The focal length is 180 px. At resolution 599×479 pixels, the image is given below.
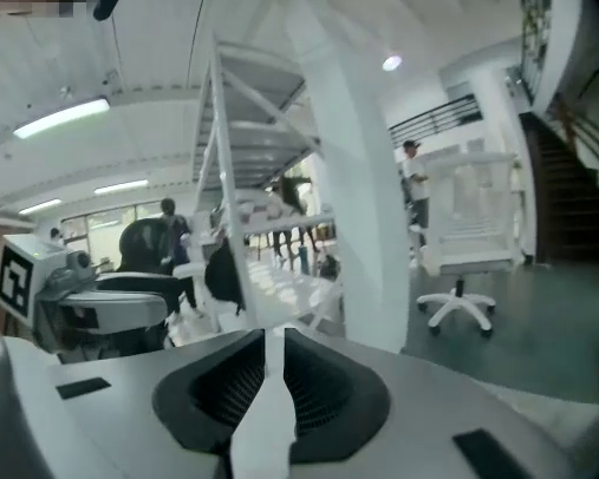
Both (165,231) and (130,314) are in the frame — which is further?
(165,231)

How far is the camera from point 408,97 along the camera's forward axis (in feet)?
12.37

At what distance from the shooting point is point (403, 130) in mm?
4283

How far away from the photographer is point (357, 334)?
2.560ft

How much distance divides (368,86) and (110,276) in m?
1.06

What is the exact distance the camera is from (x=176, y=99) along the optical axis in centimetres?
138.4

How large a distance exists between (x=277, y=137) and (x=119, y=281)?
2.885 feet

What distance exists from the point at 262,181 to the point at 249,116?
21.37 inches

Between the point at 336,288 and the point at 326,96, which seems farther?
the point at 336,288

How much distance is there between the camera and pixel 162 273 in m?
0.58

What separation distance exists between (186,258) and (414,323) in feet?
7.66

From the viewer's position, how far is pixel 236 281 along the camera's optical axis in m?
0.60

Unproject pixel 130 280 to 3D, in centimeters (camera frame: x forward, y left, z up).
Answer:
(15.6, 20.1, -5.0)

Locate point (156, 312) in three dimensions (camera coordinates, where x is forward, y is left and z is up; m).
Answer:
(0.119, 0.123, -0.064)

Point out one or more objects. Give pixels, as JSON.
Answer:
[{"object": "dark staircase", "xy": [593, 199]}, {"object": "white swivel chair", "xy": [461, 248]}]

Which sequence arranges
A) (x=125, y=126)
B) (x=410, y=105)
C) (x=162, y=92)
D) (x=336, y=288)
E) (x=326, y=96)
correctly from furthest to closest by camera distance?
(x=410, y=105) > (x=125, y=126) > (x=162, y=92) > (x=336, y=288) > (x=326, y=96)

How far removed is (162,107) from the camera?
161.1cm

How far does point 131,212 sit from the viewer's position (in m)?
3.30
